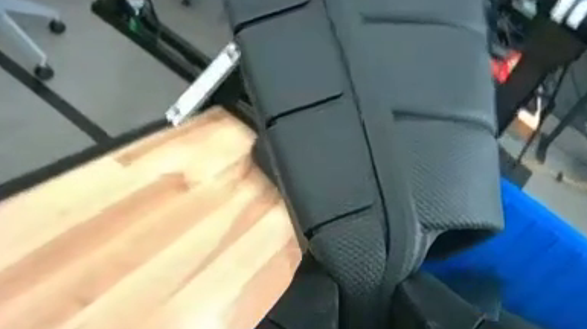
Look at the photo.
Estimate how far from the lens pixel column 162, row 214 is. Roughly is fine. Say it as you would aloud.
five hundred eighty-eight millimetres

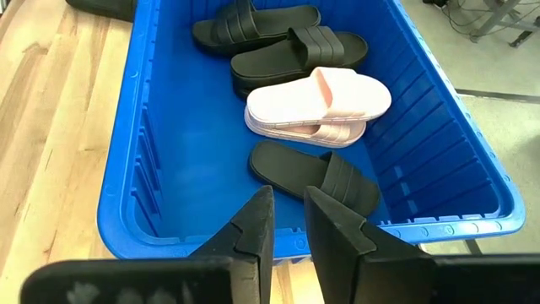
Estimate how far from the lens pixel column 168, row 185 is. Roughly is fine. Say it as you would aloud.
four hundred twenty-seven millimetres

